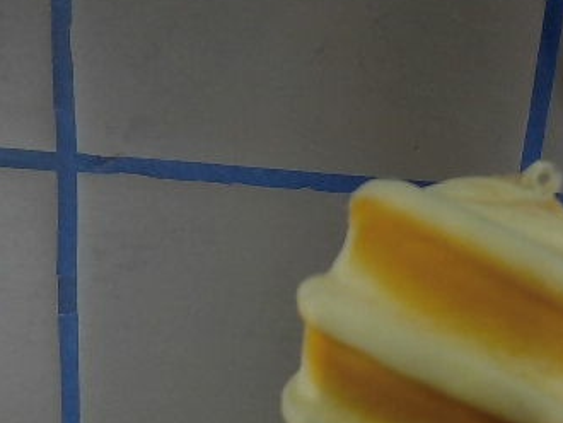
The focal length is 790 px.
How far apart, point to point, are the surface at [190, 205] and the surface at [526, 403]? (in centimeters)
30.5 centimeters
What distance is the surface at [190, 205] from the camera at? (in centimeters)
42.1 centimeters
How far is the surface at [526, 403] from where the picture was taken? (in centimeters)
13.1 centimeters
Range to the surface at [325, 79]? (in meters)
0.400 meters
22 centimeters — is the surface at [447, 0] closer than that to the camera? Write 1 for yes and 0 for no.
0
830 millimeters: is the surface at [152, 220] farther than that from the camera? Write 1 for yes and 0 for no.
0
